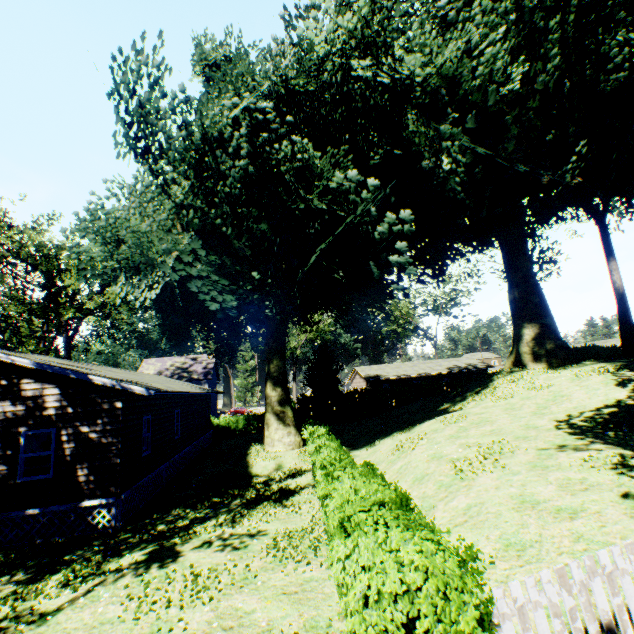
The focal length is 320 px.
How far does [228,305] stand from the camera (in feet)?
50.1

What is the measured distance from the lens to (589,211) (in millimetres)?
21775

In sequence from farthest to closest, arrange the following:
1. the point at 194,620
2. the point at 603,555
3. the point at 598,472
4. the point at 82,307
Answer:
1. the point at 82,307
2. the point at 598,472
3. the point at 194,620
4. the point at 603,555

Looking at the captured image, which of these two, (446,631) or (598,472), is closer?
(446,631)

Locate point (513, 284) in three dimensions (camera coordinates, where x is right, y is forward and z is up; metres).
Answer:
(12.94, 21.13, 2.14)

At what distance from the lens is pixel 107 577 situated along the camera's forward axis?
7.83 meters

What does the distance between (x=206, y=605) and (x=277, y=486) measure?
7.74 meters

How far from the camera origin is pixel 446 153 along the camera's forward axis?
16.8 metres

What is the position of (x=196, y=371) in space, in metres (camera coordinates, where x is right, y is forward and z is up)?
(-19.02, 50.36, -8.60)

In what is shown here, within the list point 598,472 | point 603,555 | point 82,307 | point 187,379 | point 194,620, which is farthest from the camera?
point 187,379

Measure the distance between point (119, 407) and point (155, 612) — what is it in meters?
7.01

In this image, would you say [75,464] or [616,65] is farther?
[616,65]

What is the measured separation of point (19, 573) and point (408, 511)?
10556mm

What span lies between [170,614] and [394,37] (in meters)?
17.2

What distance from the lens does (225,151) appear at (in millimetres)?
13099

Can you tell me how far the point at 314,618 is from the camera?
5.74 metres

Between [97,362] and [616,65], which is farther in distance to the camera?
[97,362]

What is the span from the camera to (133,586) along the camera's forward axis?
7.33 meters

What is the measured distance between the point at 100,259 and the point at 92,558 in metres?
12.8

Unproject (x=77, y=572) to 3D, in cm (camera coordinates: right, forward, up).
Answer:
(-609, 810, -649)

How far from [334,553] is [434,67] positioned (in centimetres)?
2300

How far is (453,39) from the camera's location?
53.1 ft

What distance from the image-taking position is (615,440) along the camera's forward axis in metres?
9.54
